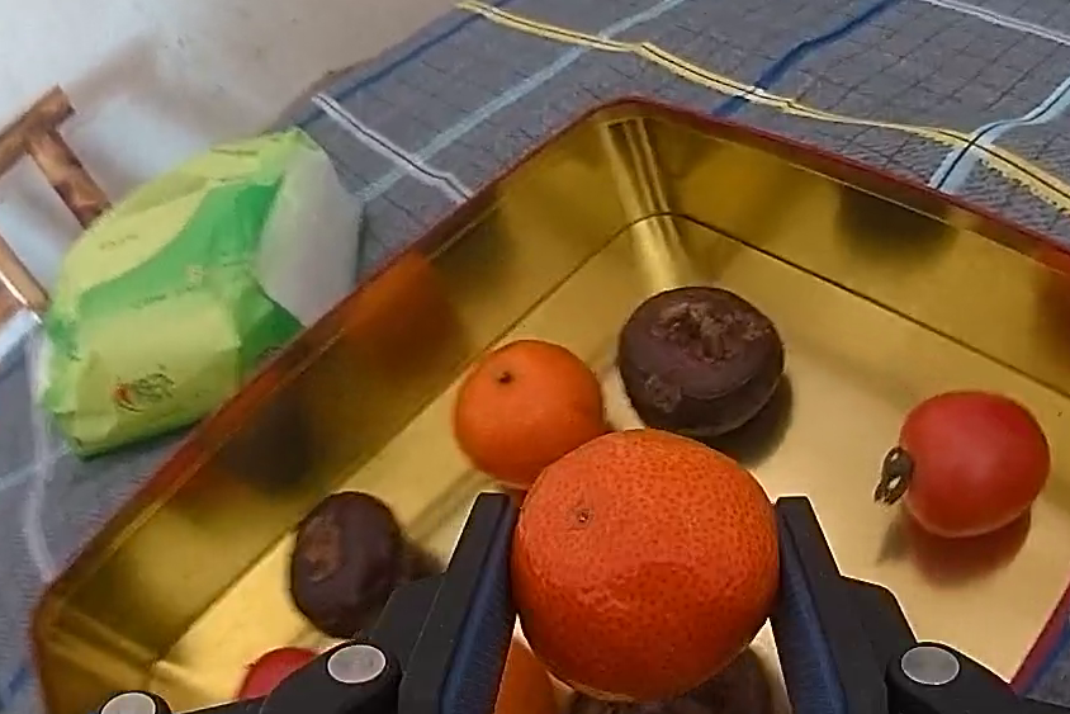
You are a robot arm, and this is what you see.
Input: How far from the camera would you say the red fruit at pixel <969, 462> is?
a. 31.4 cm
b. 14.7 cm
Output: b. 14.7 cm
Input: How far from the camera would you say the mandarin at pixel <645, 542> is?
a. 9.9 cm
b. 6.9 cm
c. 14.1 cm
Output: a. 9.9 cm
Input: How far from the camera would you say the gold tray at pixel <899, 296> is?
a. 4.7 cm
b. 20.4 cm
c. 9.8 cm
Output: b. 20.4 cm
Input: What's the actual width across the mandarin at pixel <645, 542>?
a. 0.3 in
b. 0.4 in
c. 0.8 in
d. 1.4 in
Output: d. 1.4 in
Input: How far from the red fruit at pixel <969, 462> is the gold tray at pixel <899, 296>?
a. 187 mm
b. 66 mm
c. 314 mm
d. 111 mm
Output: b. 66 mm
